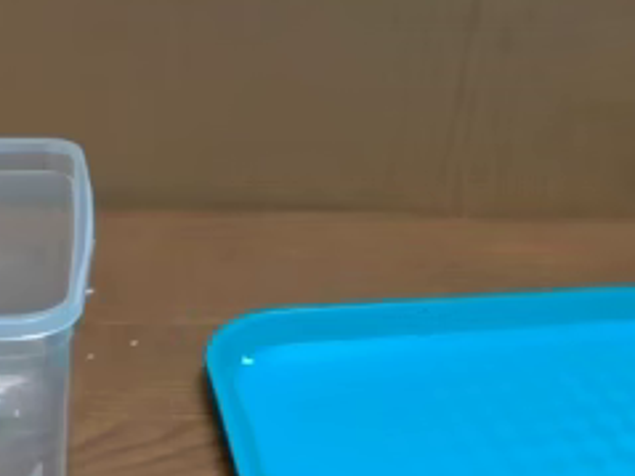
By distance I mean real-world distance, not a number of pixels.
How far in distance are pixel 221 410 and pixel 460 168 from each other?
326mm

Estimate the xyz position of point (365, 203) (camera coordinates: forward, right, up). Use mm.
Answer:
(642, 33, 24)

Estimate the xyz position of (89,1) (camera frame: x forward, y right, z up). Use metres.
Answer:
(0.557, -0.148, 0.152)

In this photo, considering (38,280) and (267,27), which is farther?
(267,27)

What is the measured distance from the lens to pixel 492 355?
18.28 inches

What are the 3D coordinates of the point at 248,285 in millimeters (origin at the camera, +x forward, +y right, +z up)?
(520, -43, -29)

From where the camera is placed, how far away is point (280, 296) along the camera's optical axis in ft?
1.670

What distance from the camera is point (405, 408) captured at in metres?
0.414

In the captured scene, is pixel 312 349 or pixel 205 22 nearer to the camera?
pixel 312 349

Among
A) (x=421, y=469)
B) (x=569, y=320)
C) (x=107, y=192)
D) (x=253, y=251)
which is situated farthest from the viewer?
(x=107, y=192)

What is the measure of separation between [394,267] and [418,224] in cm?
7.1

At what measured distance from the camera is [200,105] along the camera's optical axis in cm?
59.5

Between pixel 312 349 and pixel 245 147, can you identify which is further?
pixel 245 147

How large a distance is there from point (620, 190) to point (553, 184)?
50 millimetres

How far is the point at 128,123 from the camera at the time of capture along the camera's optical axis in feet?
1.951

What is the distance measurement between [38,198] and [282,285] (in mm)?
160

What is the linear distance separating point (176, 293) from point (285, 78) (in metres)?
0.178

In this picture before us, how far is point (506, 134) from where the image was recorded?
2.077ft

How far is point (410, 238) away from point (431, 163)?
2.61 inches

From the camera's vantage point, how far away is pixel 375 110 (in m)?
0.613

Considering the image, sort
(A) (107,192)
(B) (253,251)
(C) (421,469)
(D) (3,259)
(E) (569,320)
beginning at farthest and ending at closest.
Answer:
(A) (107,192) > (B) (253,251) > (E) (569,320) > (D) (3,259) > (C) (421,469)

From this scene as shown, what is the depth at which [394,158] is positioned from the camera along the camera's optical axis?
0.630 meters

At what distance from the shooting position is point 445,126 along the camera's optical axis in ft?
2.051
